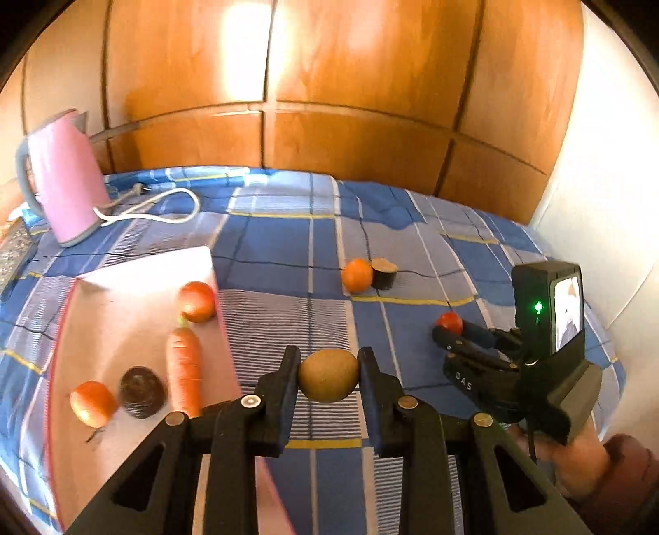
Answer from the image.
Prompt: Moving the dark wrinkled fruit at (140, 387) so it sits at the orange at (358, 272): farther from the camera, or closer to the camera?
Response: farther

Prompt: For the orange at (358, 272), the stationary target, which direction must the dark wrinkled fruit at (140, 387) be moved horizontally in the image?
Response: right

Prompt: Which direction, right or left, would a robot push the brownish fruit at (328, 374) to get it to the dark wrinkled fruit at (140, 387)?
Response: left

